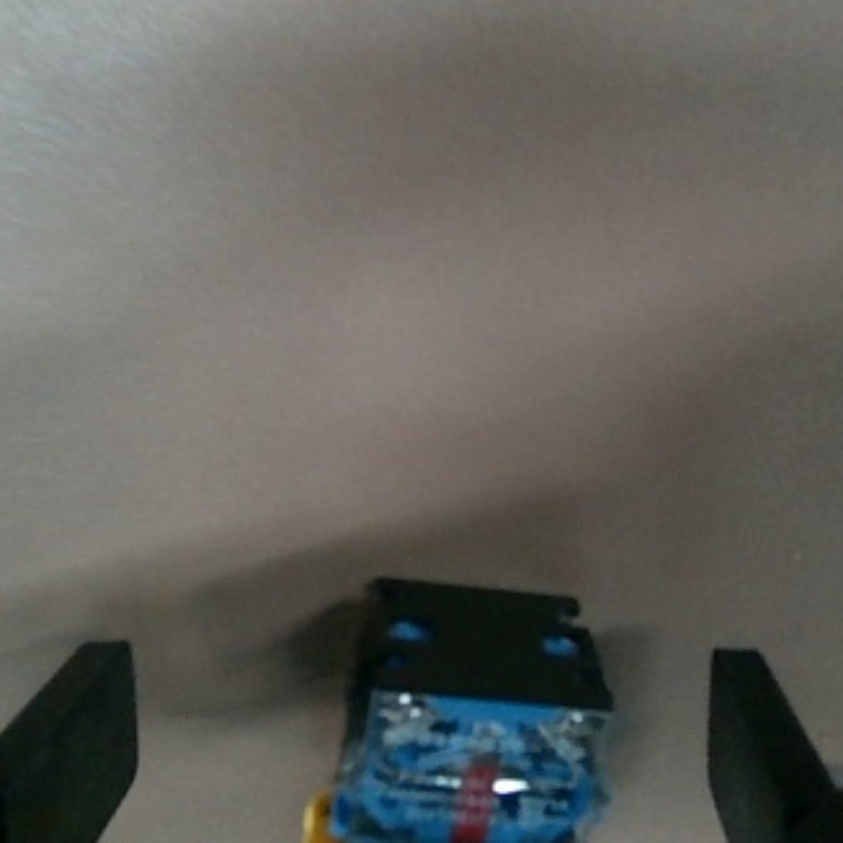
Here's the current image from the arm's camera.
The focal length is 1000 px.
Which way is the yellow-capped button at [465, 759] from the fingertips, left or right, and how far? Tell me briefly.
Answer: Roughly 0.6 cm right for the yellow-capped button at [465, 759].
